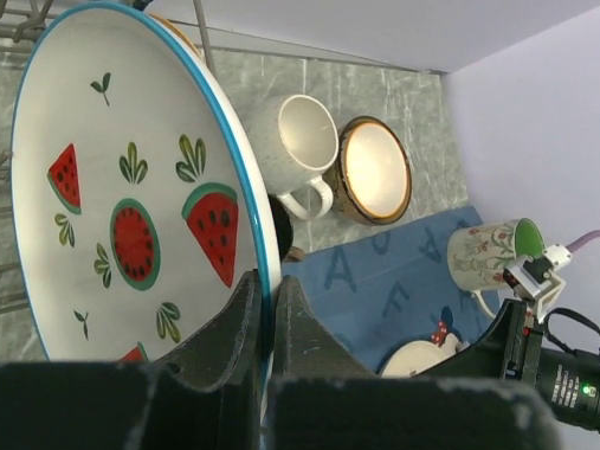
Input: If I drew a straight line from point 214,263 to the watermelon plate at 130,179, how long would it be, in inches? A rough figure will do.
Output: 2 inches
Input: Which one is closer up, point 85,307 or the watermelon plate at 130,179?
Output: the watermelon plate at 130,179
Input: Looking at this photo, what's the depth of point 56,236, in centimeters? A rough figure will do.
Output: 24 centimeters
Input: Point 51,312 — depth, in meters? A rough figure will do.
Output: 0.24 meters
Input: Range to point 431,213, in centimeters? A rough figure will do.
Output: 72 centimeters
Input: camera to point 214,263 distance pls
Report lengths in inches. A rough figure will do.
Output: 7 inches
